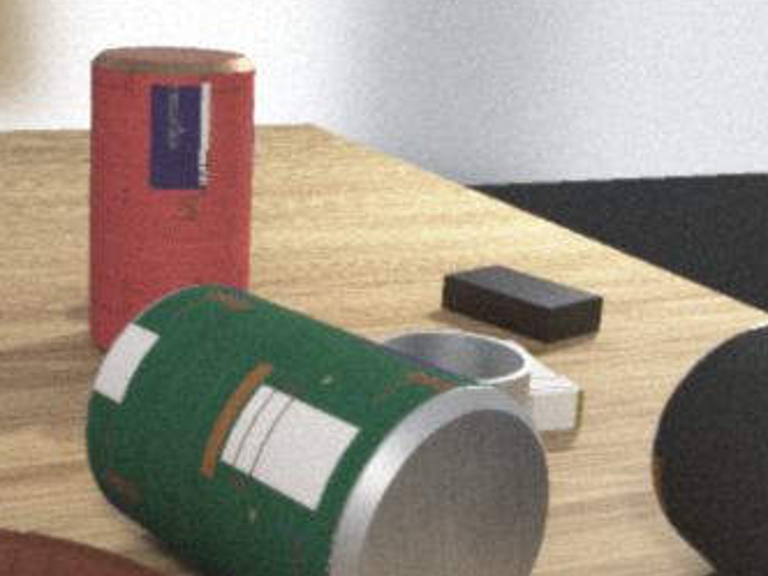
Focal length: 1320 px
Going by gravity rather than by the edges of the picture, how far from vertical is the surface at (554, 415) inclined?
0°

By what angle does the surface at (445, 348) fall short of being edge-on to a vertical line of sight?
1°

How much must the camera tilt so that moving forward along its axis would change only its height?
74°

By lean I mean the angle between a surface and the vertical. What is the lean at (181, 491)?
0°

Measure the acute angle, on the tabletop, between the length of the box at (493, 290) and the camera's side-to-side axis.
47°

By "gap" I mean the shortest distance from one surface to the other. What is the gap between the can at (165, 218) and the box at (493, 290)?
11 centimeters

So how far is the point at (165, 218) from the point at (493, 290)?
17 centimeters

